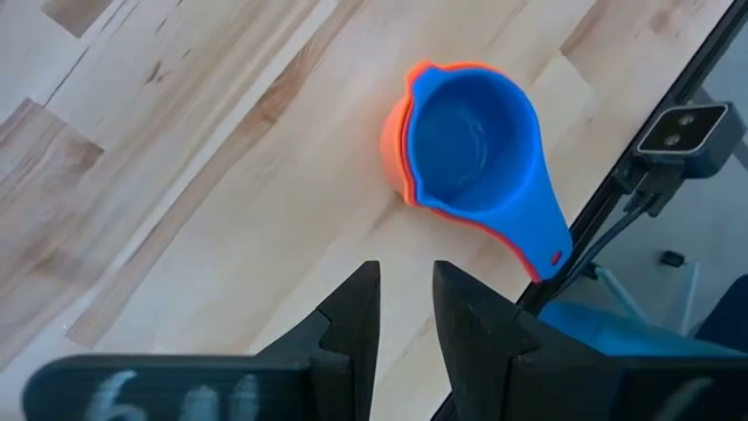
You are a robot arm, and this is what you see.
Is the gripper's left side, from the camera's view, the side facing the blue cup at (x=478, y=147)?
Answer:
no
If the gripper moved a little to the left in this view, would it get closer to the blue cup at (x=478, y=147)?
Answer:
no
